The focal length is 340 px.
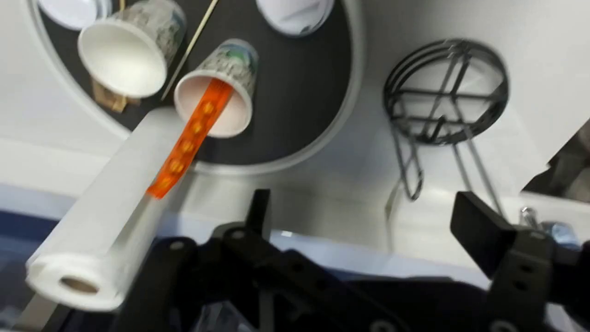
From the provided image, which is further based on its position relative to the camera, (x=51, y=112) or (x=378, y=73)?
(x=51, y=112)

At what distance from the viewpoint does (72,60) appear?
51.2 centimetres

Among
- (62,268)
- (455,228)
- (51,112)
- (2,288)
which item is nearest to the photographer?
(455,228)

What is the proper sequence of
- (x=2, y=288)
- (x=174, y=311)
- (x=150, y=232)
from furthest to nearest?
(x=2, y=288)
(x=150, y=232)
(x=174, y=311)

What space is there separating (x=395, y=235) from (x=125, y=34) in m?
0.52

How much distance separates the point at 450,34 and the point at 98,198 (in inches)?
19.11

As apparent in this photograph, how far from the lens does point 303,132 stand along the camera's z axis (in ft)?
1.88

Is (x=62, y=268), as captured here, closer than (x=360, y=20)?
Yes

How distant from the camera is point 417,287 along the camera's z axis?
92mm

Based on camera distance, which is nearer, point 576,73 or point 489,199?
point 576,73

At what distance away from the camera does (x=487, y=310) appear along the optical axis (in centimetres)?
7.3

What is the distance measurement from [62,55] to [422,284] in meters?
0.60

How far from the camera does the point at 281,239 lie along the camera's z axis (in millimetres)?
614

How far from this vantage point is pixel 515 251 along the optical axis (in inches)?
3.95

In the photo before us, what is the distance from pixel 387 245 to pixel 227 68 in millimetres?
412

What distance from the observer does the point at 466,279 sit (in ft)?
2.06

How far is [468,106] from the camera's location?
0.52m

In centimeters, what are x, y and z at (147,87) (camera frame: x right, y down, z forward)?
(-18.1, -9.7, 40.9)

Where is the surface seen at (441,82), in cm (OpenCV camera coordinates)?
(21.3, -12.6, 50.1)

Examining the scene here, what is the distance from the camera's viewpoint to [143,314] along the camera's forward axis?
8.0 cm

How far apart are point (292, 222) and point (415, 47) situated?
34.8 cm

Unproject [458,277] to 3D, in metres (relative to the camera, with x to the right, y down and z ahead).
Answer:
(0.298, 0.204, 0.625)

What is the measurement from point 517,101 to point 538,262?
50.9 centimetres
